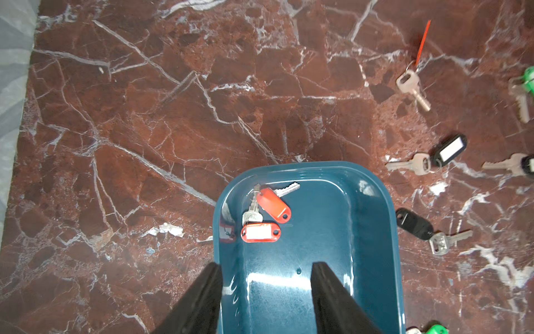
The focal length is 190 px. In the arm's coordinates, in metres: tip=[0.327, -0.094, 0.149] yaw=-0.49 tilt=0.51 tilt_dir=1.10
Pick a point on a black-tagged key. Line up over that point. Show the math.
Black-tagged key: pixel (455, 145)
Where the gripper would land: (267, 215)
Gap right in the image: about 0.228 m
Gap up in the image: about 0.080 m
Image right, in the arm's axes = (cos(yaw), sin(yaw)) = (cos(-0.49), sin(-0.49)) = (0.882, -0.471)
Image up, in the arm's axes = (-sin(yaw), cos(yaw)) = (0.471, 0.882)
Move = gap right * image right + gap up * image up = 0.228 * (0.882, -0.471) + 0.080 * (0.471, 0.882) = (0.239, -0.037) m
New position = tip + move = (0.327, -0.094) + (0.239, -0.037) = (0.566, -0.131) m
Length of the move = sqrt(0.239^2 + (-0.037)^2) = 0.242 m
Lined up before moving (within 0.02 m)? 0.242 >= 0.02, so no
